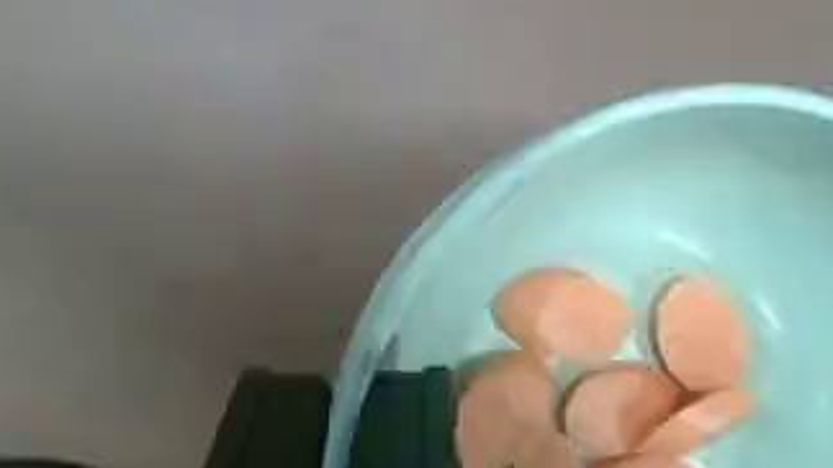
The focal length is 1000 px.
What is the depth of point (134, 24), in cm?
24.1
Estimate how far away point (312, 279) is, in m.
0.25
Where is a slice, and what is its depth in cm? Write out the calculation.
Location: (615, 410)
Edge pixels: (577, 446), (654, 370)
Size in the image = sqrt((654 - 577)^2 + (446 - 370)^2) = 108 px
Actual size: about 2.0 cm
Depth = focal length * actual size / size in the image = 1000 * 2.0 / 108 = 18.5 cm
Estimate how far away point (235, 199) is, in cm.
24.4
